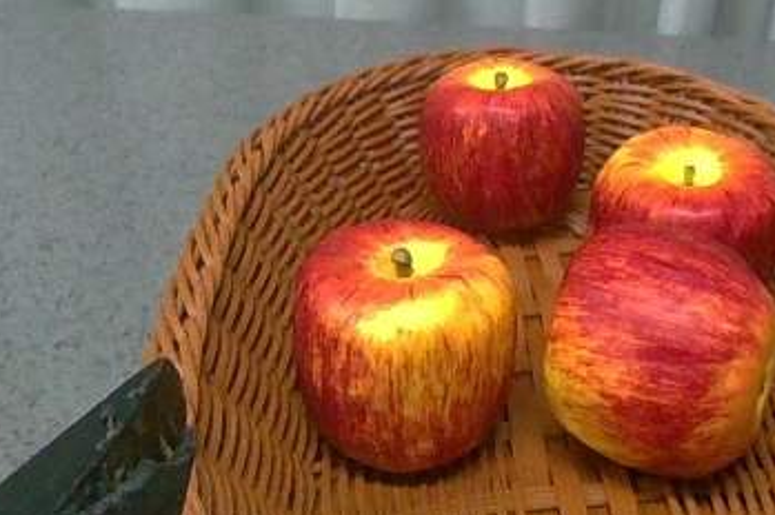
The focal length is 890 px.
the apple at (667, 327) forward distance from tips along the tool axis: 4.3 inches
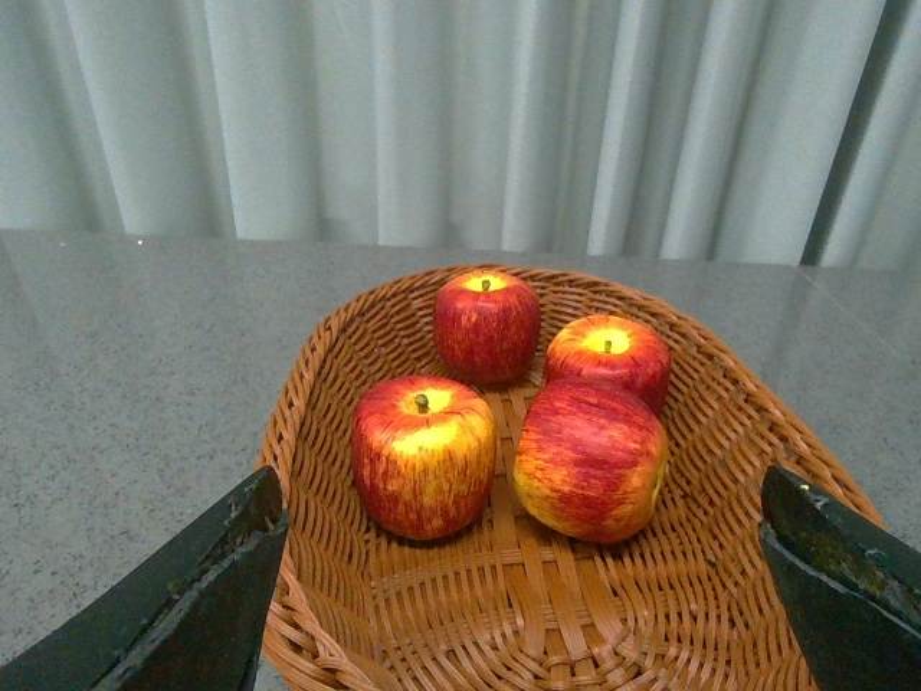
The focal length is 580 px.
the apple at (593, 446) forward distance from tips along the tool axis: 4.3 inches
